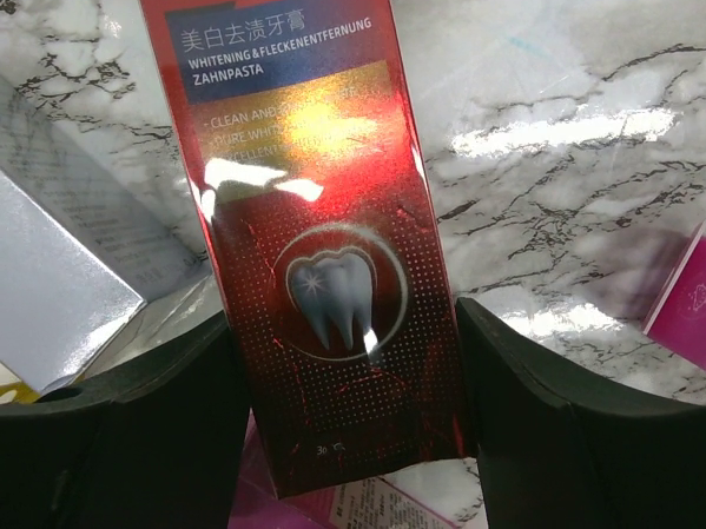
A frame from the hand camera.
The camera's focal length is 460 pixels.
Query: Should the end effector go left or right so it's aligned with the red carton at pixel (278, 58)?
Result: left
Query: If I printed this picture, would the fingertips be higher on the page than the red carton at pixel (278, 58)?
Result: no
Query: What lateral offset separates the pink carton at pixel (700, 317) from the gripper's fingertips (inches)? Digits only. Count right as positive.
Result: +3.8
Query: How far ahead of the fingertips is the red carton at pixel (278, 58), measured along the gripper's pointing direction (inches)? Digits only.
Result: 0.7
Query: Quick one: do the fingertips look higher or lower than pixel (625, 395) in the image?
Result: higher
